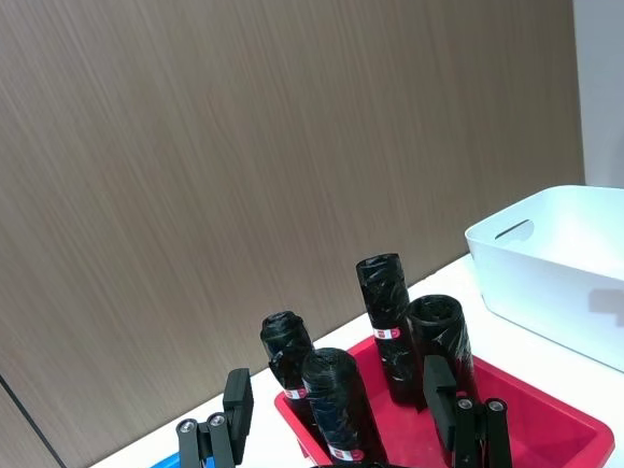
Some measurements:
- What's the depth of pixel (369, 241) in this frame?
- 0.648 meters
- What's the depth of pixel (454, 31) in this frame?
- 0.643 meters
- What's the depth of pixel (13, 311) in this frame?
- 0.462 meters
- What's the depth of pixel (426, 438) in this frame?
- 0.407 meters
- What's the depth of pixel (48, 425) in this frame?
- 0.493 meters
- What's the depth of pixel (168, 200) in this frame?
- 0.513 meters
